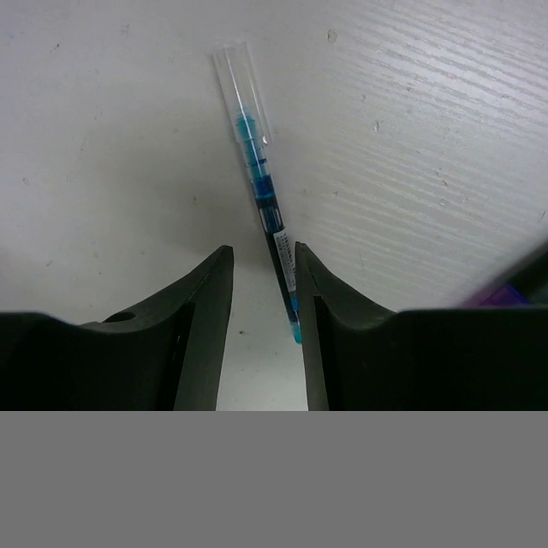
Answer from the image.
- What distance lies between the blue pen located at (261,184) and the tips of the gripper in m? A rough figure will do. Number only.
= 0.03
